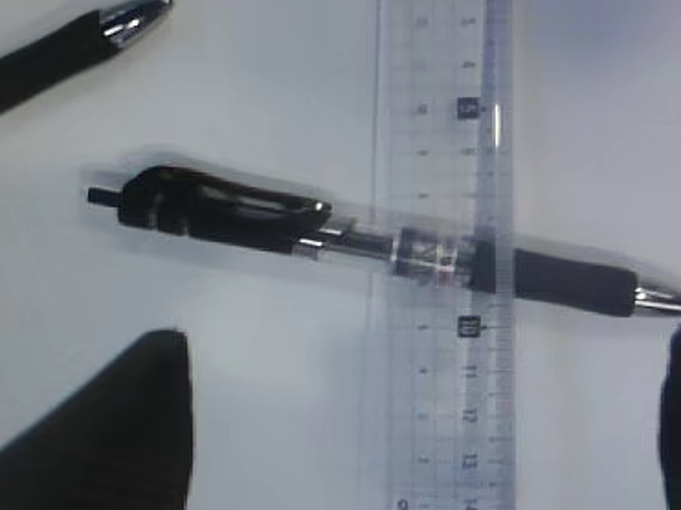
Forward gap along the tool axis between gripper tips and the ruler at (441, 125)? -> ~9.9 cm
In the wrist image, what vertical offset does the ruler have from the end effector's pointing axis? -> Up by 0.3 cm
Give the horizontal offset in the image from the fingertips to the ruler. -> Right by 0.5 cm
